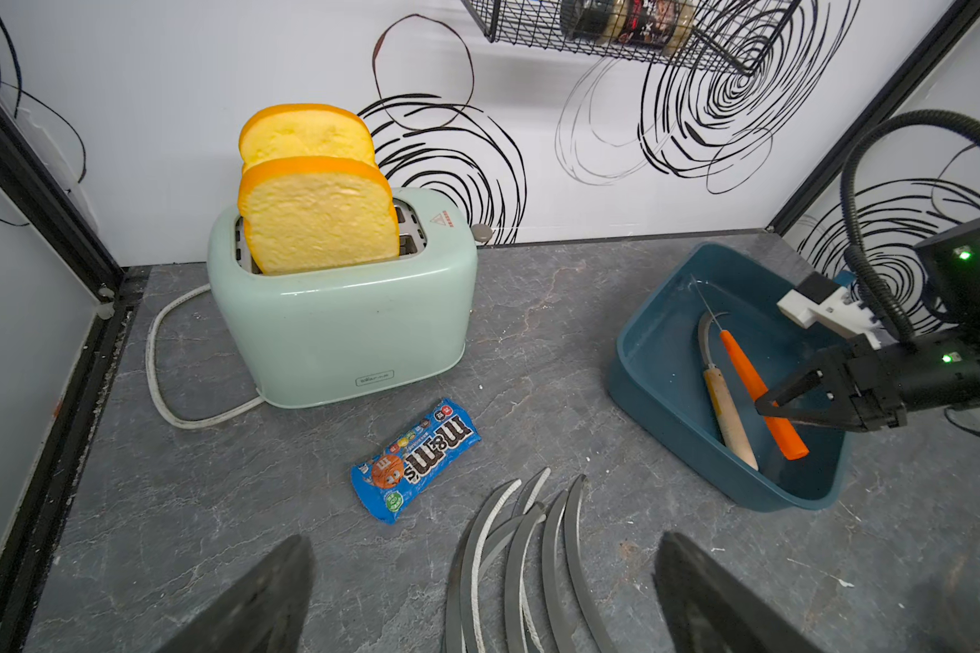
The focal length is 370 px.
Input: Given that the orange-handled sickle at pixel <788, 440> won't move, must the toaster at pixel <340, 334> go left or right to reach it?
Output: Right.
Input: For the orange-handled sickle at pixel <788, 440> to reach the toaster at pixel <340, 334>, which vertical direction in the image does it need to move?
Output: Up.
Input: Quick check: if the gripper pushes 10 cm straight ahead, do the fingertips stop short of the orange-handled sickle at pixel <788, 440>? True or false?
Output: True.
